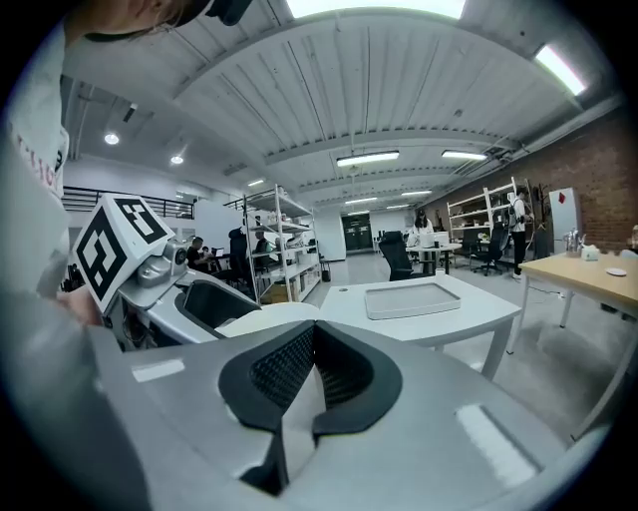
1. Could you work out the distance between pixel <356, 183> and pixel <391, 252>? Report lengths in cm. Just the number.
243.6
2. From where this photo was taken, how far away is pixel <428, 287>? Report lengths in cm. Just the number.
54.1
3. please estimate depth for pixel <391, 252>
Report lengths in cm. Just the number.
169.9
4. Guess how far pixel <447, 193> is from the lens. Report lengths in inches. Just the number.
148.7
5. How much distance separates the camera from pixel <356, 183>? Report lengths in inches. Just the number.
135.7
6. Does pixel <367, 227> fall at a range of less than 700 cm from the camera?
Yes
